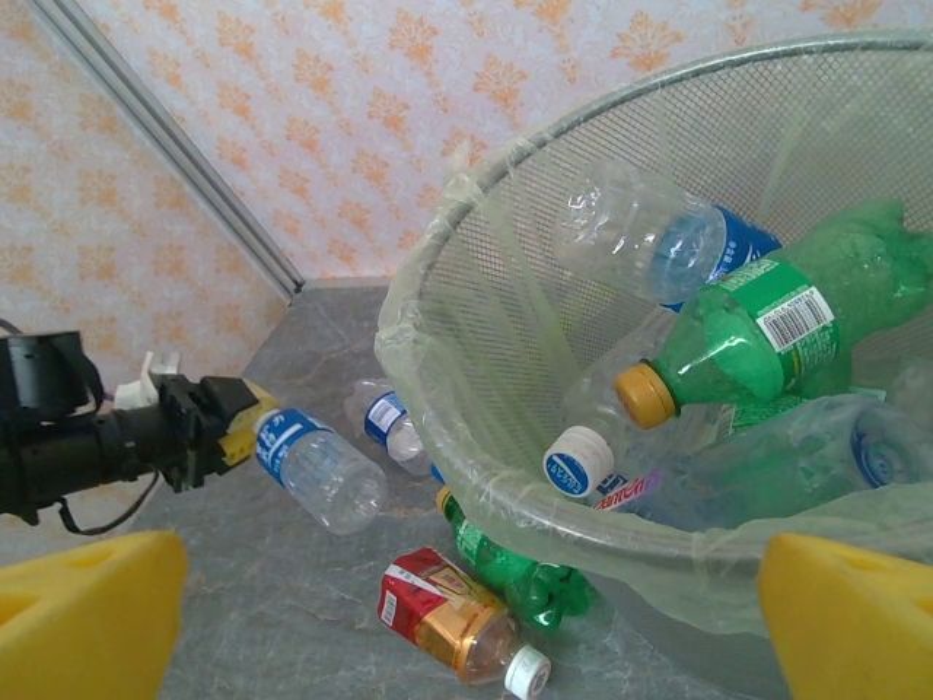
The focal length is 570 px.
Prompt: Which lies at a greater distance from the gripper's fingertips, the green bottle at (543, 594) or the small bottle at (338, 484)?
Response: The small bottle.

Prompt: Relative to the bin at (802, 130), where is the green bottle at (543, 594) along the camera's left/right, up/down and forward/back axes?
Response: 12.1 cm left; 27.4 cm down; 9.0 cm forward.

